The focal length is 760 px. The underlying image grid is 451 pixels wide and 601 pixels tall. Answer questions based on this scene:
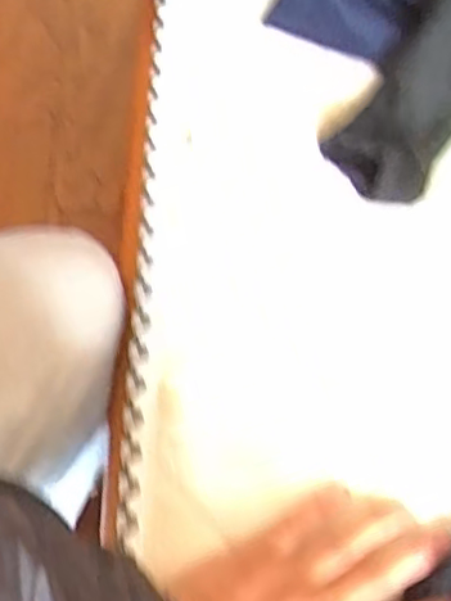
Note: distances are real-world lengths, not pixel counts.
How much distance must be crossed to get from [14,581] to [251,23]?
40.9cm

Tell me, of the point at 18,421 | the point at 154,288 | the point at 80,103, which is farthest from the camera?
the point at 80,103

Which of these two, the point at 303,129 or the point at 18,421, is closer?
the point at 18,421

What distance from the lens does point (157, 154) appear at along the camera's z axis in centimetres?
51.0

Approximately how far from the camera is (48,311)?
0.429 metres

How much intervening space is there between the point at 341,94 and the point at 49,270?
0.224 metres

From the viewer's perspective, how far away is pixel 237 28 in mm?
530

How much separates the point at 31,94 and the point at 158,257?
67.0cm

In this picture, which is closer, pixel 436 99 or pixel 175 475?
pixel 175 475

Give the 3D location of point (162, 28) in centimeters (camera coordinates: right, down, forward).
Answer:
(-4.5, -19.1, 54.2)

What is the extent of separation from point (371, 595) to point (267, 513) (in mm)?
69

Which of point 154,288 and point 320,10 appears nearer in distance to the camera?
point 154,288

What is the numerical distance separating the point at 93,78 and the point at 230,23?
579mm

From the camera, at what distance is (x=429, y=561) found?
16.55 inches

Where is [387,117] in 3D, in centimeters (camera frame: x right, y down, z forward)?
(10.0, -11.4, 49.5)

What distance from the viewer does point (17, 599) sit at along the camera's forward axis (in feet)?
0.810

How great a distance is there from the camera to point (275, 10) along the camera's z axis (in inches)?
20.94

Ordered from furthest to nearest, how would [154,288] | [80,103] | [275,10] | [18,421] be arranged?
[80,103]
[275,10]
[154,288]
[18,421]

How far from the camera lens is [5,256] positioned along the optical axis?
45.0cm

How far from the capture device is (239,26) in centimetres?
53.1

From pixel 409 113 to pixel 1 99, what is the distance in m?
0.754

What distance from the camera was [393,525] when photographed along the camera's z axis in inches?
16.72

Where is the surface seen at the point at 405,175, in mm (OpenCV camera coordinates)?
(108, -76, 480)
